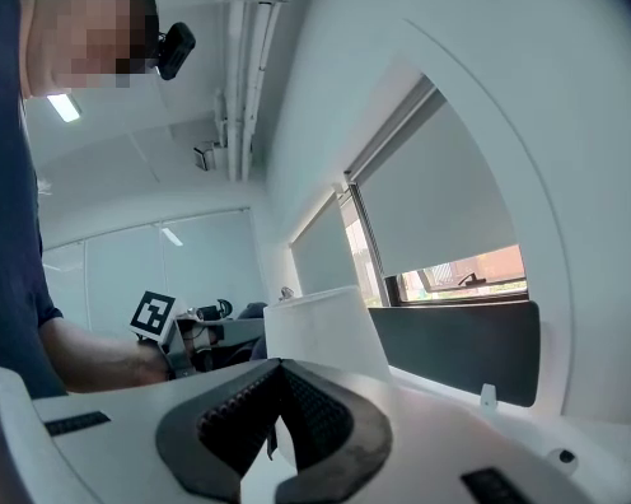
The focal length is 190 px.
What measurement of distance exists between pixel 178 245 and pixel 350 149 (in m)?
2.404

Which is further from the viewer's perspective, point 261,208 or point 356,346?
point 261,208

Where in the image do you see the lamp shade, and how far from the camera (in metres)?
(318, 327), 0.163 metres

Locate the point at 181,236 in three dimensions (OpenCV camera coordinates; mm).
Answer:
(-1815, -249, 2246)

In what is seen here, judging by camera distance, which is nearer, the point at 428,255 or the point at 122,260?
the point at 428,255

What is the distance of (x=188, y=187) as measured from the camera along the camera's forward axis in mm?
2390

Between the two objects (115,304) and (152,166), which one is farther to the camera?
(152,166)

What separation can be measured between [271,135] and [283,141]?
0.484 m

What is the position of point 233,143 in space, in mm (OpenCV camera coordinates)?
(-932, -1316, 2011)

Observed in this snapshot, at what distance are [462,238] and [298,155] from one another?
1.316 meters

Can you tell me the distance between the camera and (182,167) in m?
2.409

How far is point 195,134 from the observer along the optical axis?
2.555m

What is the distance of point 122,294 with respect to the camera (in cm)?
176.6

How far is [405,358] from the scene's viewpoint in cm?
62.2

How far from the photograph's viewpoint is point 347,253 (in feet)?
4.190

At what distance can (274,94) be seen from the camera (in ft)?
5.710

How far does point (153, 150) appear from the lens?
2264 mm

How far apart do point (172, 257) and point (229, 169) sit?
1471 millimetres
